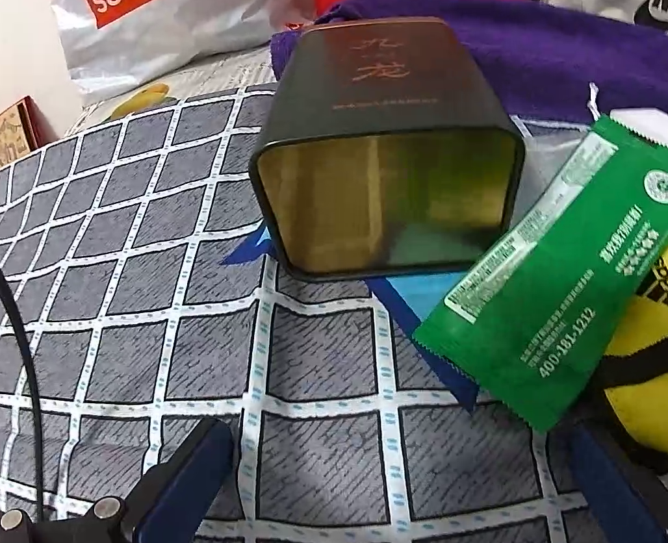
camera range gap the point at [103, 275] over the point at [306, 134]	6.7 cm
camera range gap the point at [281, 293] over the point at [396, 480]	4.6 cm
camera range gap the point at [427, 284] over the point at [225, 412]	2.9 cm
